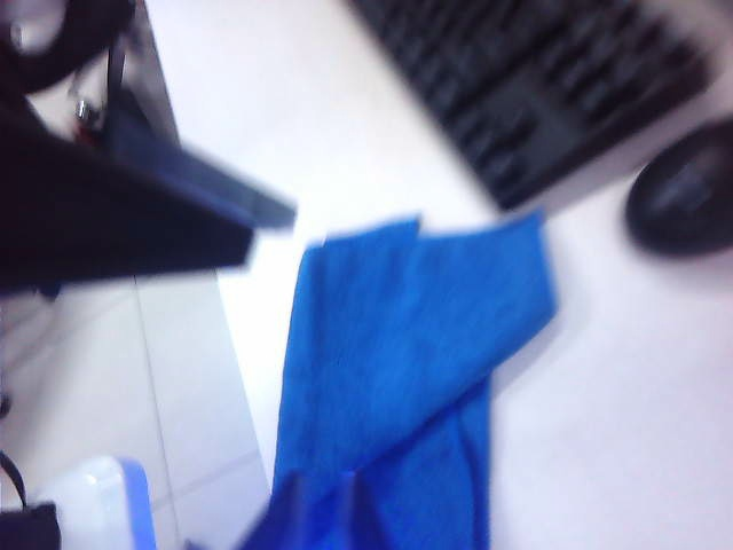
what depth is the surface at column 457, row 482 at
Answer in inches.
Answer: around 10.5 inches
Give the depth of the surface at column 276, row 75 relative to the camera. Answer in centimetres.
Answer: around 44.5 centimetres
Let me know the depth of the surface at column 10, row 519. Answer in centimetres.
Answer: around 34.7 centimetres
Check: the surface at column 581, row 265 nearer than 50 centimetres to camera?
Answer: yes
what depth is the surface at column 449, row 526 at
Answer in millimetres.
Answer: around 259 millimetres
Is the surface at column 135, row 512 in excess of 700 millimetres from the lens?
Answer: no
